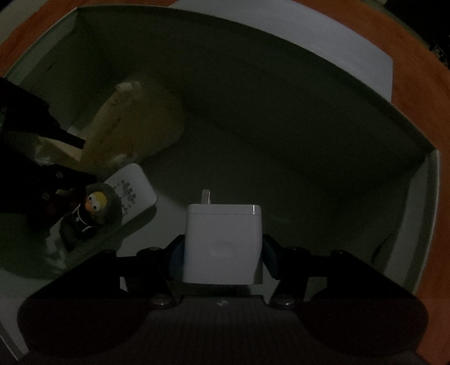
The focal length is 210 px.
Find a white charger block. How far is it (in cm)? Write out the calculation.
Location: (224, 235)
Edges: (222, 284), (224, 204)
Apparent size = √((224 − 222)² + (284 − 204)²) = 80 px
Actual size ≈ 4.7 cm
Depth = focal length × actual size ÷ apparent size = 210 × 4.7 ÷ 80 = 12.3 cm
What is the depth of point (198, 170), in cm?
22.2
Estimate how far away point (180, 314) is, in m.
0.050
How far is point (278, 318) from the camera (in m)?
0.048
